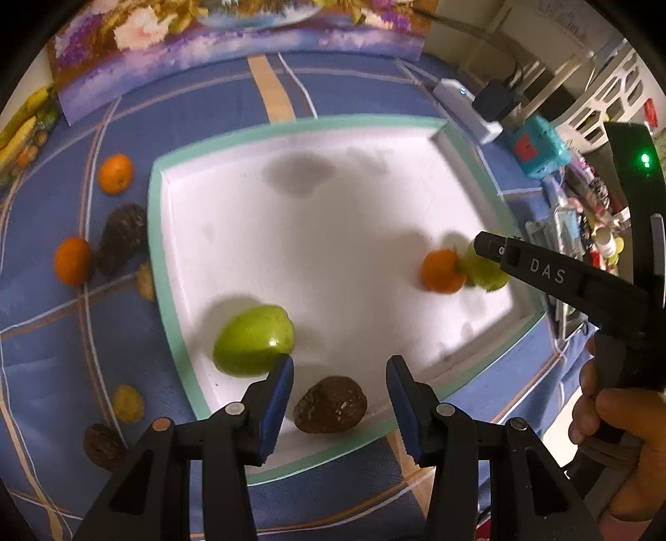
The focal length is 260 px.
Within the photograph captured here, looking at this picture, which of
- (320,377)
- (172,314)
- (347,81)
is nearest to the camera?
(172,314)

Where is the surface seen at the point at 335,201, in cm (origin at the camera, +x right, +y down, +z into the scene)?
(-0.1, -7.1, 19.1)

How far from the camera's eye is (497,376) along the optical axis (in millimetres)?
193

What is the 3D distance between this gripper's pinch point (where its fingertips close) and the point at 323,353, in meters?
0.035

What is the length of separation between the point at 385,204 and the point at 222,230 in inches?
5.10

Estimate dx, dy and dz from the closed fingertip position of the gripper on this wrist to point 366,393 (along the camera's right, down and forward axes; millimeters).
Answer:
(20, 34, 34)

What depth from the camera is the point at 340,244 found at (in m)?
0.183

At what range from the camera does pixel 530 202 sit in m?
0.267

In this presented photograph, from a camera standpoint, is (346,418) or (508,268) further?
(346,418)

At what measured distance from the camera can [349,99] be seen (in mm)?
224

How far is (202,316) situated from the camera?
15.1cm

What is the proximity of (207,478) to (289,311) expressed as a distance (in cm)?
12.5

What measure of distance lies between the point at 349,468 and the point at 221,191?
22.3 cm

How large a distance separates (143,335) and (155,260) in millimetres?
56

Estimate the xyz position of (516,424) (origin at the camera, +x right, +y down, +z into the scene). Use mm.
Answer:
(59, 43, 60)

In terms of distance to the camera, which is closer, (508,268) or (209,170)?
(508,268)

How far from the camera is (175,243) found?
0.509ft

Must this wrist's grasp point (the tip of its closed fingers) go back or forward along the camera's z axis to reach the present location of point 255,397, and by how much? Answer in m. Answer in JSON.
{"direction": "back", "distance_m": 0.048}

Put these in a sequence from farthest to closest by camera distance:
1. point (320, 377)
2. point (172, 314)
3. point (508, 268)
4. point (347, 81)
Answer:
point (347, 81), point (320, 377), point (172, 314), point (508, 268)

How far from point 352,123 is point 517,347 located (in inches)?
10.41

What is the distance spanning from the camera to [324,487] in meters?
0.140

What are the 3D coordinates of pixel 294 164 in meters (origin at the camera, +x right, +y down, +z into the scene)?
(-0.035, -0.106, 0.190)

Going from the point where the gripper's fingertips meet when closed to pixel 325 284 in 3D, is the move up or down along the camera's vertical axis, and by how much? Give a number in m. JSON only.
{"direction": "up", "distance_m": 0.040}

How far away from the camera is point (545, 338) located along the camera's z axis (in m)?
0.222

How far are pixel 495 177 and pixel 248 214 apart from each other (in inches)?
11.37

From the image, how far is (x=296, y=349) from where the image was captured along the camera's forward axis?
16.0 centimetres

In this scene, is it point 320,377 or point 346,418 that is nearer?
point 346,418
